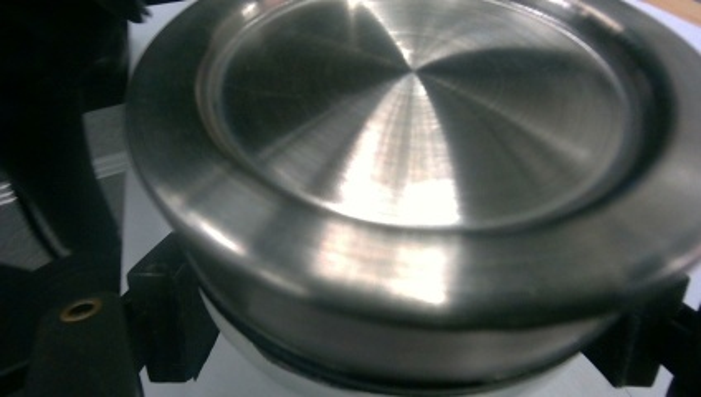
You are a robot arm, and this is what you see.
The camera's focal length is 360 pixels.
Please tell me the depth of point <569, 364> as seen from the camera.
Around 155 mm
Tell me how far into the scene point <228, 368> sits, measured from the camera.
Around 161 mm
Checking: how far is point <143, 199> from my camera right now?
Around 224 mm
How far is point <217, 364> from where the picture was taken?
Around 162 mm
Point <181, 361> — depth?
Around 74 mm
